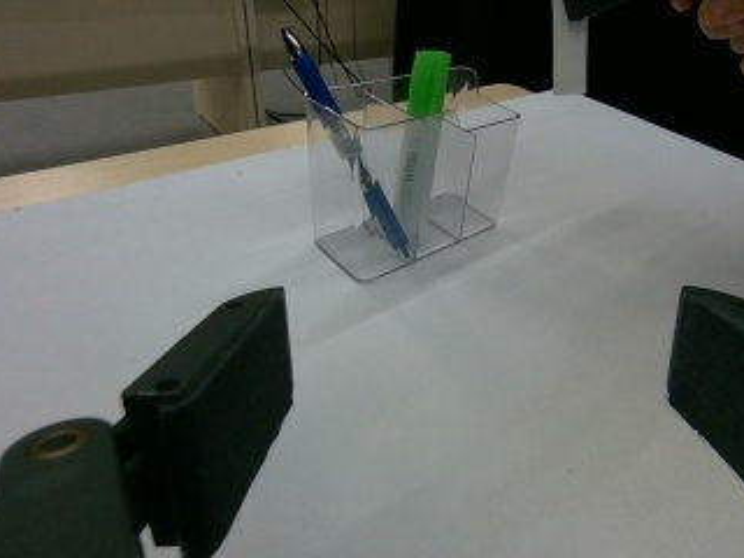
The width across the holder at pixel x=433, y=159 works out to thirteen centimetres.
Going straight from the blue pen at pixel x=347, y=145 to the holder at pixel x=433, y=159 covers five centimetres.
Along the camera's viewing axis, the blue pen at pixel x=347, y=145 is twenty-seven centimetres out.
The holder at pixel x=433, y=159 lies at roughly twenty-nine centimetres from the camera.
